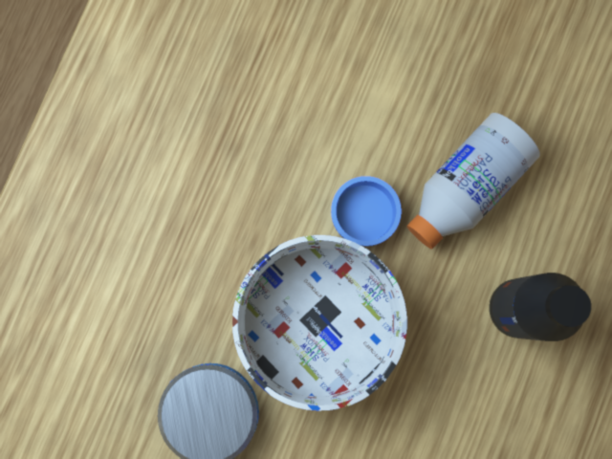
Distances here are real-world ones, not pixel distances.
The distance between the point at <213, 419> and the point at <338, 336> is 13.0 cm.
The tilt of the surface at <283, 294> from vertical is 90°.
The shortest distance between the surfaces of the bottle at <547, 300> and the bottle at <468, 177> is 5.6 cm.
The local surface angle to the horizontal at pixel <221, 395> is 0°.
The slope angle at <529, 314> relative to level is 67°.
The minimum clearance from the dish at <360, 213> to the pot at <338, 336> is 0.5 cm.
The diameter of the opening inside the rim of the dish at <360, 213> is 5.3 cm.
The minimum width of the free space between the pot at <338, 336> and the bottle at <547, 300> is 8.2 cm.
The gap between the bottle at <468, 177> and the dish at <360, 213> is 0.8 cm.
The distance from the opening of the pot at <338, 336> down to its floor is 7.0 cm.
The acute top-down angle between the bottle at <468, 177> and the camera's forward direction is 41°.
